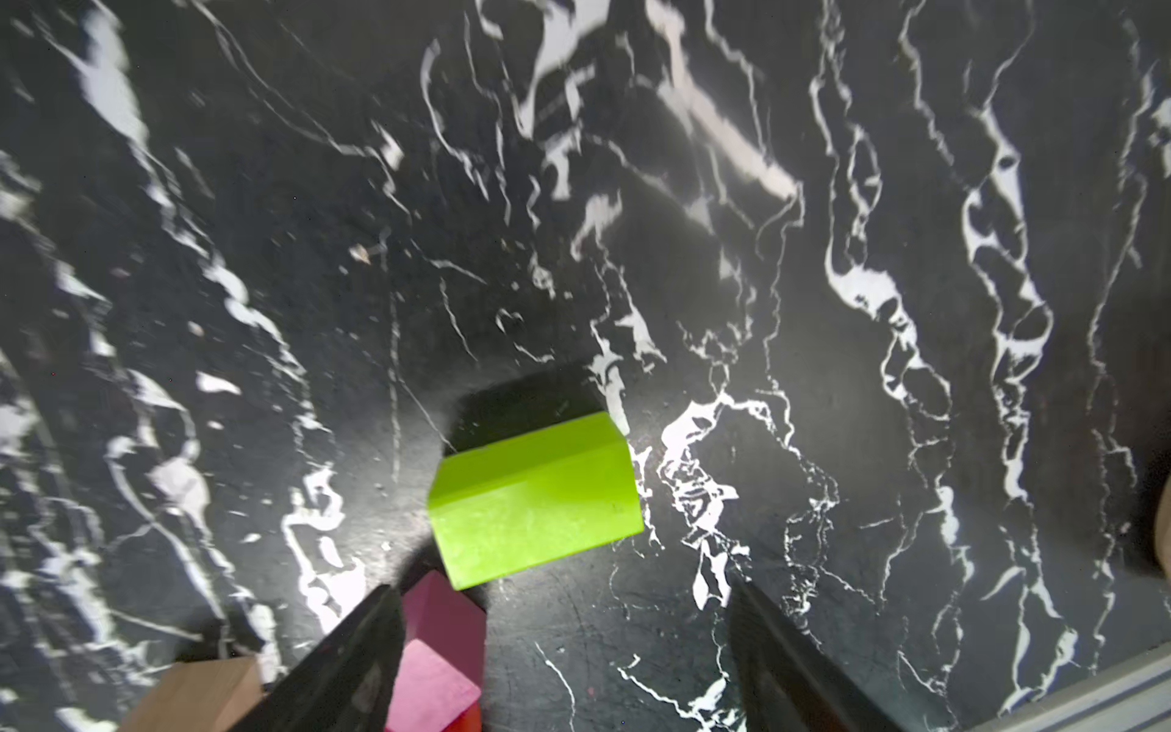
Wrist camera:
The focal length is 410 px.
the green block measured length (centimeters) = 6
